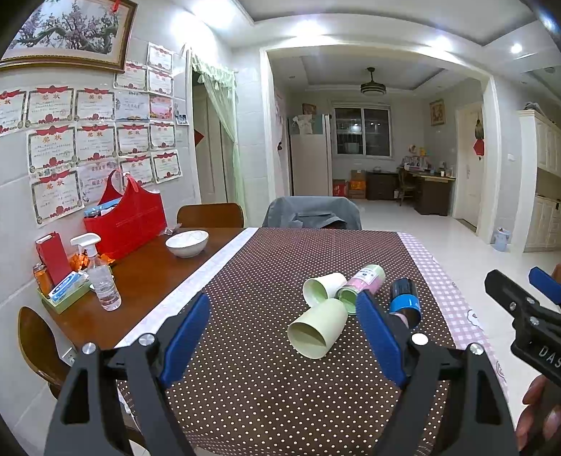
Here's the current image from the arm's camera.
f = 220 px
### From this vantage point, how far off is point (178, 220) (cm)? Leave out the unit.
123.8

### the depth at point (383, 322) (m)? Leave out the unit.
0.082

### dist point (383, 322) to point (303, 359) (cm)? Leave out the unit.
30.9

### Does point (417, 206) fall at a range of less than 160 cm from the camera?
nope

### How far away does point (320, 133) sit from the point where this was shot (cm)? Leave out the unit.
369.0

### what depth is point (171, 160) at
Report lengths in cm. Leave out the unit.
136.4

